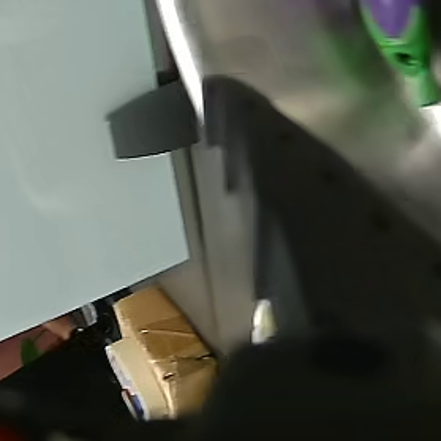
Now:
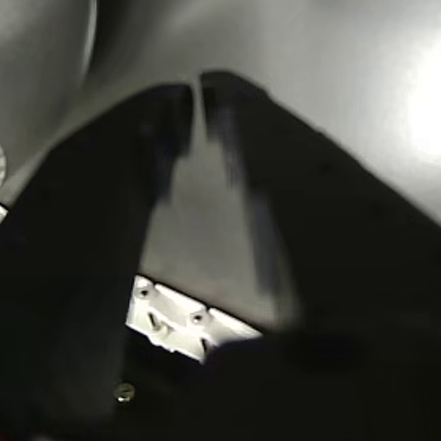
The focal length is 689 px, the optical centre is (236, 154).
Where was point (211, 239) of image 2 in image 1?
out of view
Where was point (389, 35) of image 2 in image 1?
out of view
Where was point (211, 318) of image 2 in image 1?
out of view
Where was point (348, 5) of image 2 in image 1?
out of view
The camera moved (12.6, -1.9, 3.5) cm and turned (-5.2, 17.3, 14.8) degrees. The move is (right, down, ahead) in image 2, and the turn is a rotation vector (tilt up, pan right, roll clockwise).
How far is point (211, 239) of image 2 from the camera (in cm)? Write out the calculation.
Match in image 1: out of view, so can't triangulate
Depth ≈ 22.2 cm
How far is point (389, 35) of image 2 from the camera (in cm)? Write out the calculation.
Match in image 1: out of view, so can't triangulate
Depth ≈ 13.6 cm
